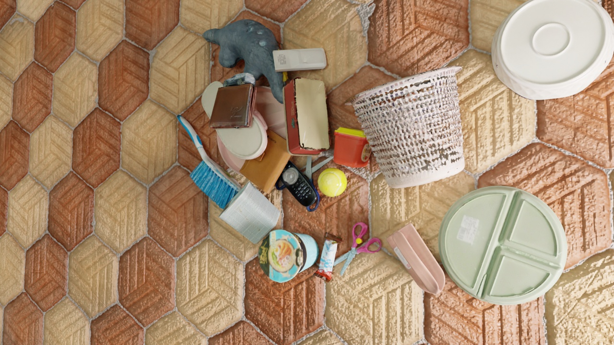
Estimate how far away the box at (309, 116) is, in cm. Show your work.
Edge pixels: (304, 78), (310, 155)
Actual size across the view ≈ 17.6 cm
Size in pixels = √((310 - 304)² + (155 - 78)²) = 77 px
Focal length ≈ 440 px
Depth = focal length × actual size / size in pixels = 440 × 17.6 / 77 = 100.6 cm
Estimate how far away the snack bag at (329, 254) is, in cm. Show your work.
Edge pixels: (334, 234), (322, 278)
Actual size across the view ≈ 10.3 cm
Size in pixels = √((334 - 322)² + (278 - 234)²) = 46 px
Depth = focal length × actual size / size in pixels = 440 × 10.3 / 46 = 98.5 cm
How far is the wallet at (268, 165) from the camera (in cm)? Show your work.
Edge pixels: (285, 139), (253, 183)
Actual size across the view ≈ 12.9 cm
Size in pixels = √((285 - 253)² + (183 - 139)²) = 54 px
Depth = focal length × actual size / size in pixels = 440 × 12.9 / 54 = 105.1 cm
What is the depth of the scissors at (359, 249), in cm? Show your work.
Edge pixels: (334, 265), (376, 237)
Actual size across the view ≈ 11.2 cm
Size in pixels = √((376 - 334)² + (265 - 237)²) = 50 px
Depth = focal length × actual size / size in pixels = 440 × 11.2 / 50 = 98.6 cm
